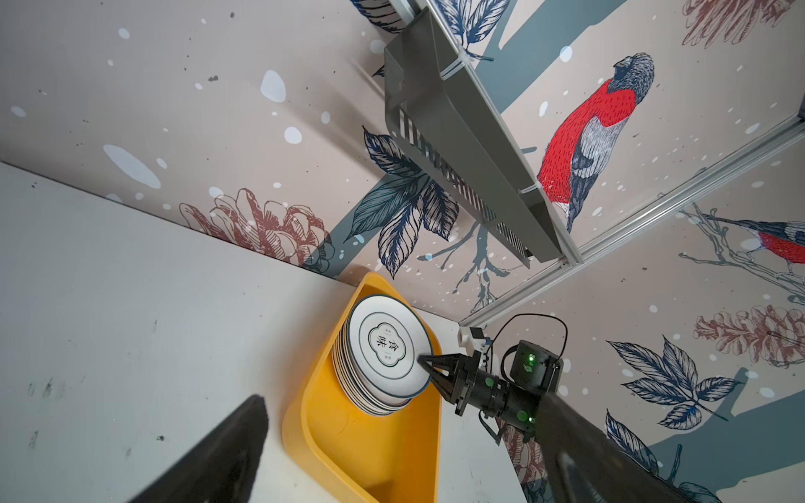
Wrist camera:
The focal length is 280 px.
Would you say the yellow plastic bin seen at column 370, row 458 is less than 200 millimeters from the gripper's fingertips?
no

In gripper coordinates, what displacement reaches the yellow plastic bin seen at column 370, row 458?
left 44 millimeters, down 382 millimeters, forward 191 millimeters

